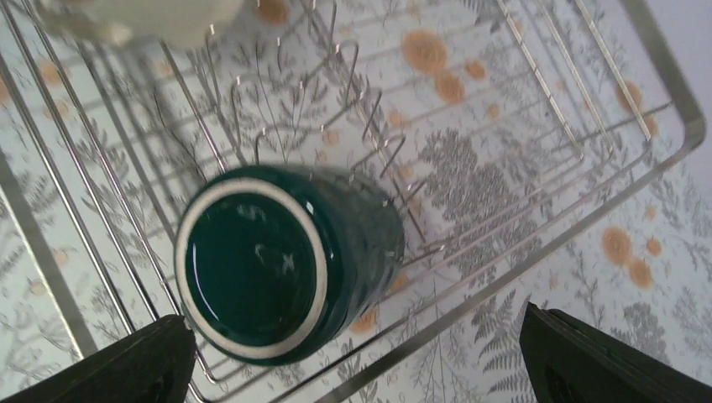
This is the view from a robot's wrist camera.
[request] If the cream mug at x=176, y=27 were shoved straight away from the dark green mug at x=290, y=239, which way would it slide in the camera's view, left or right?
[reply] Left.
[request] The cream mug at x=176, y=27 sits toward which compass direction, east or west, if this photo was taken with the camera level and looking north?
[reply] West.
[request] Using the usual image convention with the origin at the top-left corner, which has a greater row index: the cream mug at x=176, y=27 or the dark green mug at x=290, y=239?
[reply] The dark green mug.
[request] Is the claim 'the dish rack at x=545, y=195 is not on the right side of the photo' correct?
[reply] No.
